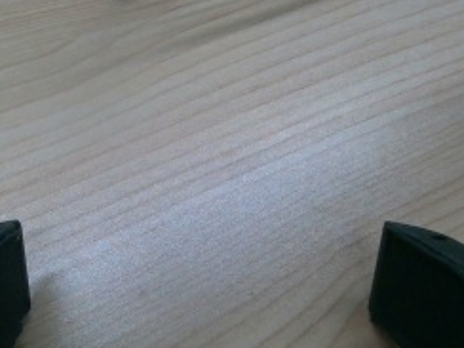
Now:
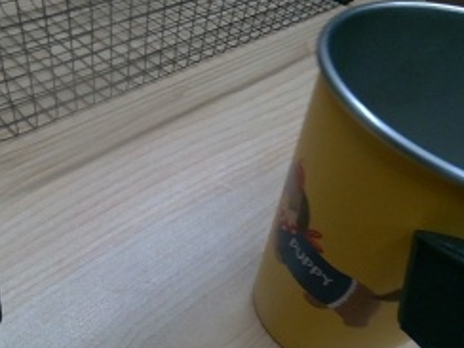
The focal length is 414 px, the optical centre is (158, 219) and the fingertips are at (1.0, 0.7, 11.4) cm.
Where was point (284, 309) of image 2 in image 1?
out of view
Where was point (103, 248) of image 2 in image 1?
[296, 142]
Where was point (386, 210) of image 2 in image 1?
out of view
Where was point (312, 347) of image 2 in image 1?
out of view
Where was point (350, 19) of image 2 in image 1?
out of view
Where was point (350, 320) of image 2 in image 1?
out of view
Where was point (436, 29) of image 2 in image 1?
out of view
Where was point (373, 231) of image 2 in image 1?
out of view
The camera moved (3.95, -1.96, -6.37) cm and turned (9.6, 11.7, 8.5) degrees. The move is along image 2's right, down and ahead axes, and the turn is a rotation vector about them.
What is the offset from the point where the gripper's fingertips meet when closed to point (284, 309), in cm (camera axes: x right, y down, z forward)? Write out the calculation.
In image 1: out of view, so can't triangulate
Estimated depth: about 15.3 cm
Right of the camera = (x - centre x) * depth / focal length = (284 - 158) * 15.3 / 414 = 4.7 cm
Down from the camera = (y - centre y) * depth / focal length = (309 - 219) * 15.3 / 414 = 3.3 cm
From the fingertips = (right, down, depth) - fingertips = (4.7, 3.3, 15.3) - (1.0, 0.7, 11.4) = (3.7, 2.6, 3.9) cm
Would the fingertips close on that exact spot? no
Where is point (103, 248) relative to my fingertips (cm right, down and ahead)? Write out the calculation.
In image 1: (296, 142)
Lens distortion: small
Without the rotation = (296, 142) rotated by (-9.6, -11.7, -8.5) degrees = (198, 202)
Disparity in x = 198 - 103 = 95 px
Pixels from centre = 198 - 158 = 40 px
Depth = (focal length * move right - pixels from centre * move ahead) / disparity = (414 * 3.95 - 40 * (-6.37)) / 95 = (1635.3 - (-254.8)) / 95 = 1890.1 / 95 = 19.9 cm
Right of the camera = (x - centre x) * depth / focal length = (103 - 158) * 19.9 / 414 = -2.6 cm
Down from the camera = (y - centre y) * depth / focal length = (248 - 219) * 19.9 / 414 = 1.4 cm
From the fingertips = (right, down, depth) - fingertips = (-2.6, 1.4, 19.9) - (1.0, 0.7, 11.4) = (-3.6, 0.7, 8.5) cm
Would the fingertips close on that exact spot? no
